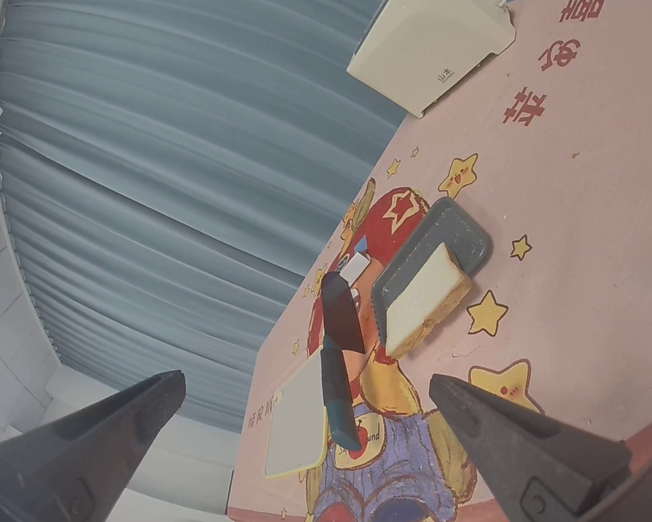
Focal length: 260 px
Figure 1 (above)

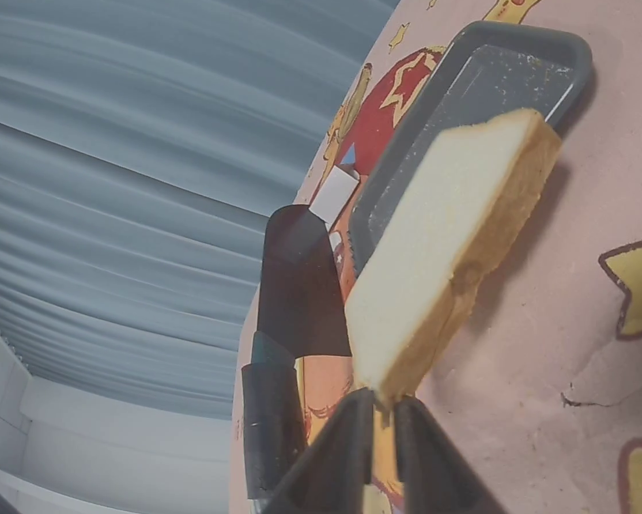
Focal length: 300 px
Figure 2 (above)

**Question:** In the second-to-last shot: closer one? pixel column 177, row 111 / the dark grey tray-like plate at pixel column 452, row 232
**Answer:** The dark grey tray-like plate at pixel column 452, row 232.

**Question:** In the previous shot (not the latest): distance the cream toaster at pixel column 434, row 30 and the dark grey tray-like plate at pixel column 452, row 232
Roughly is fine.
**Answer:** 27 centimetres.

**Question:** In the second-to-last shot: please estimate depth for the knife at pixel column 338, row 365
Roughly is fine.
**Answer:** 26 centimetres.

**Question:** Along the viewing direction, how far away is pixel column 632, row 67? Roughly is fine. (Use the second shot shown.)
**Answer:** 5 centimetres.

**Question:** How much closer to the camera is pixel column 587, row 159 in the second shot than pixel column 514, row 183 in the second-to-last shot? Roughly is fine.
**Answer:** 13 centimetres.

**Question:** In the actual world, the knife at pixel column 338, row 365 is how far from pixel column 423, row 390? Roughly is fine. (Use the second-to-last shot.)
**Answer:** 9 centimetres.

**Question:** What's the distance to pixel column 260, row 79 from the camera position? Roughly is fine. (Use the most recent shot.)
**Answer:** 82 centimetres.

